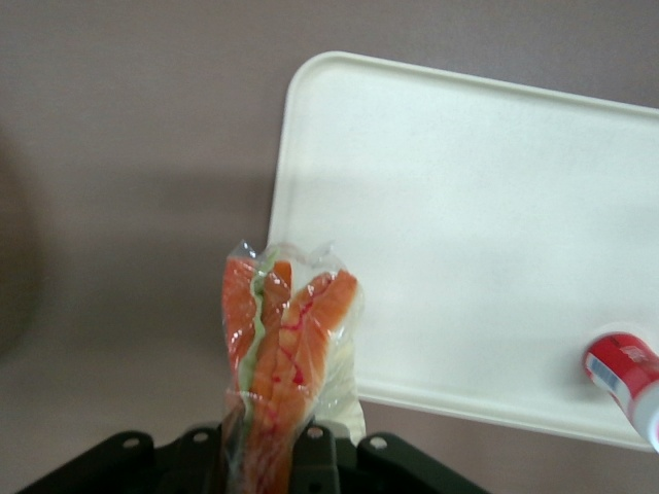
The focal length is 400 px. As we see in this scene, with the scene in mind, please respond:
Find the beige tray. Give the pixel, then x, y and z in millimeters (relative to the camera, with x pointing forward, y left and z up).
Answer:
(463,206), at (306, -101, 35)

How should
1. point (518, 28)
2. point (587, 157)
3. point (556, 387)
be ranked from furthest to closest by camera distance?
point (556, 387) → point (587, 157) → point (518, 28)

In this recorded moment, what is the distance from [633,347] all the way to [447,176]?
19.4 cm

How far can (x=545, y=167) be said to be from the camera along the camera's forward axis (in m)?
0.297

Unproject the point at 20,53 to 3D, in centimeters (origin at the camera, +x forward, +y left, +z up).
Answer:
(29.2, 22.8, 14.6)

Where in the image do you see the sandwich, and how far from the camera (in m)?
(283,344), 0.142 m

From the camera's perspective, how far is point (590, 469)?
0.359 m

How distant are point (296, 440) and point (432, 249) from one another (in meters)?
0.226

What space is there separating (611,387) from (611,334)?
5.0 cm

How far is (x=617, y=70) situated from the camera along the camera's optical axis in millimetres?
279

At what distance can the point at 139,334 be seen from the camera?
1.138 feet

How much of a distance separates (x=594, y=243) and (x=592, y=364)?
0.322 ft

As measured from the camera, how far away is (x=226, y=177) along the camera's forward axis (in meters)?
0.309

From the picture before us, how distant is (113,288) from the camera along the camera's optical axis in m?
0.337

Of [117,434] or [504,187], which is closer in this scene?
[117,434]

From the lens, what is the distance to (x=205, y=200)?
0.315m

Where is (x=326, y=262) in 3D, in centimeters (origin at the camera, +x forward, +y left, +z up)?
(31.9, 0.4, -0.8)

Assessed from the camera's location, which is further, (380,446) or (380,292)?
(380,292)

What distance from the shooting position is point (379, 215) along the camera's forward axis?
0.311 m
